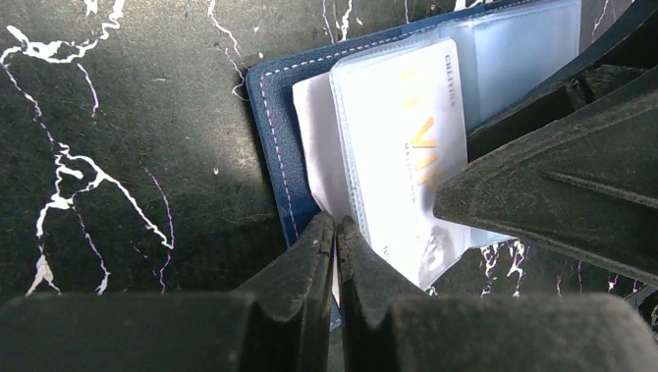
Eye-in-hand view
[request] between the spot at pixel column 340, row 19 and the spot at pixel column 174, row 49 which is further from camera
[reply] The spot at pixel column 340, row 19
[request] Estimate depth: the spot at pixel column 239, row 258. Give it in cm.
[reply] 14 cm
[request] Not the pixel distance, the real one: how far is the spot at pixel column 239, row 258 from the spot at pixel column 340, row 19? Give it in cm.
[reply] 9 cm
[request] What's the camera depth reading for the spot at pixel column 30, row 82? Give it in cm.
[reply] 10 cm
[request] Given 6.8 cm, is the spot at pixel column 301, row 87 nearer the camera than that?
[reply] No
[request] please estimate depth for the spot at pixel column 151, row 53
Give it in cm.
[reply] 11 cm
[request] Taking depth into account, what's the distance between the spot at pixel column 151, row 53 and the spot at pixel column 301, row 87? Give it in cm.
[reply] 4 cm
